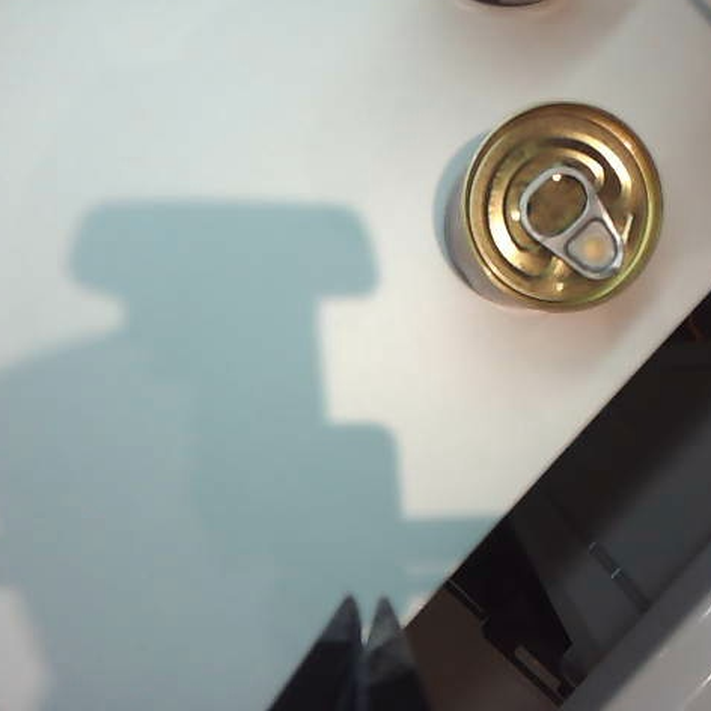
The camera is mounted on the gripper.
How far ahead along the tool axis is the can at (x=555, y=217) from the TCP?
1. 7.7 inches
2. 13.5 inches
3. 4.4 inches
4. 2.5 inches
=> 3
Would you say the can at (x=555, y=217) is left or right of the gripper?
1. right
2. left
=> 1
